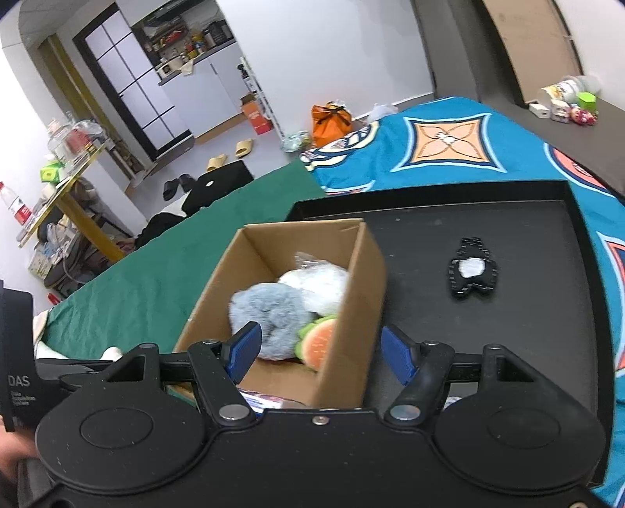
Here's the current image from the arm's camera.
Q: Report the depth value at the point at (x=288, y=294).
A: About 0.27 m
Q: I'd like the distance from the camera to the point at (x=152, y=131).
A: About 2.56 m
Q: Find the depth of the black tray near (x=520, y=219).
A: About 0.29 m
Q: Is it the point at (x=369, y=20) or the point at (x=527, y=203) that's closer to the camera?
A: The point at (x=527, y=203)
Q: which is deeper the point at (x=406, y=99) or the point at (x=181, y=145)
A: The point at (x=181, y=145)
Q: Does the gap between the lens and the point at (x=141, y=202) exceed 5 m?
A: No
Q: What is the distance between the black tray near (x=520, y=219) and the point at (x=141, y=202), measured point to point?
A: About 2.62 m
